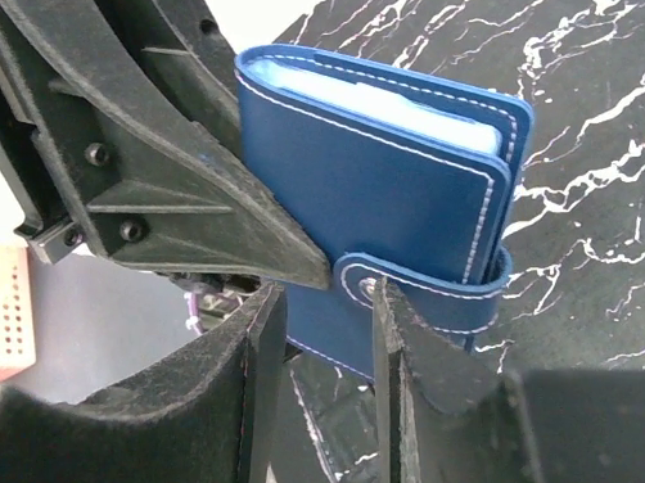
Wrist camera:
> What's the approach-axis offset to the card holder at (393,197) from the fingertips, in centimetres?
1.1 centimetres
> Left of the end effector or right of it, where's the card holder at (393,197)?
right
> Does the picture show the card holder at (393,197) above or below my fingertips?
above
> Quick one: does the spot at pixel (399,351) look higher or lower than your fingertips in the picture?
lower
